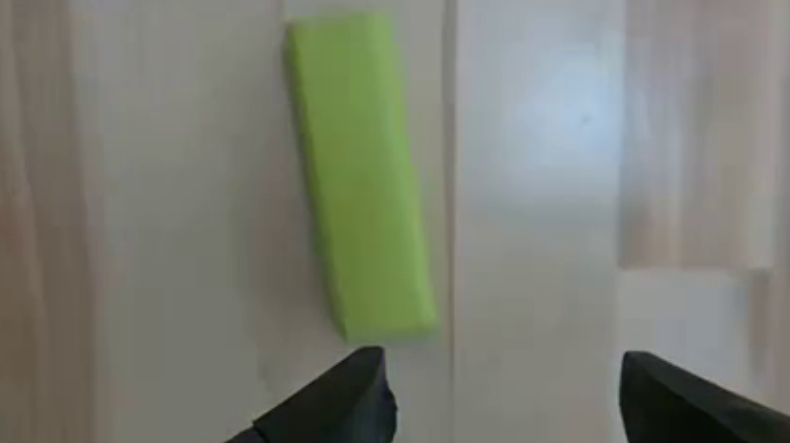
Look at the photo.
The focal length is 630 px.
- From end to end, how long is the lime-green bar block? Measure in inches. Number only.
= 3.0
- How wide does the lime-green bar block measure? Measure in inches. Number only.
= 1.0
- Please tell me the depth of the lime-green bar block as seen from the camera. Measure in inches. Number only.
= 5.7
